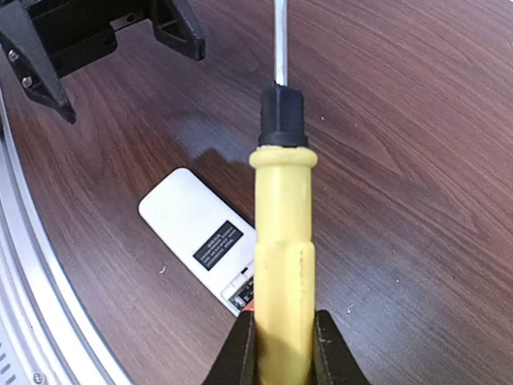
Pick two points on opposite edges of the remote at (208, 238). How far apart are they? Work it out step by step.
Actual span ≈ 5.4 cm
Endpoints: (183, 264), (236, 211)
Apparent span = √((236 − 183)² + (264 − 211)²) = 75 px
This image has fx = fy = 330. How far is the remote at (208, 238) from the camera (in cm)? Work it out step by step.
Distance = focal length × actual span / apparent span = 330 × 5.4 / 75 = 23.8 cm
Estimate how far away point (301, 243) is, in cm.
8.2
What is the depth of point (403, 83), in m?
0.322
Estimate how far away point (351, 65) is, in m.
0.338
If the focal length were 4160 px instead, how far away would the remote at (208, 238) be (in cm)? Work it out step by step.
Distance = focal length × actual span / apparent span = 4160 × 5.4 / 75 = 299.5 cm
